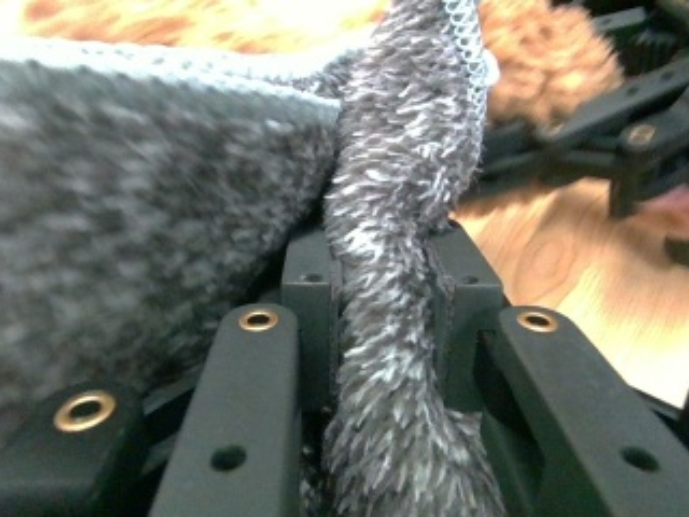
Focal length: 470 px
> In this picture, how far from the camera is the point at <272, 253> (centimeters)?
About 9.8 centimetres.
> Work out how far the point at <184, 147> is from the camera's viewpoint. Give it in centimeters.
About 8.6 centimetres.
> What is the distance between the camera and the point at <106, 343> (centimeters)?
About 8.9 centimetres.
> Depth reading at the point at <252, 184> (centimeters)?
About 9.9 centimetres.
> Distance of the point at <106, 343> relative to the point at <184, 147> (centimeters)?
About 4.0 centimetres.
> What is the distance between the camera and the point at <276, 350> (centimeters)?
About 6.9 centimetres.
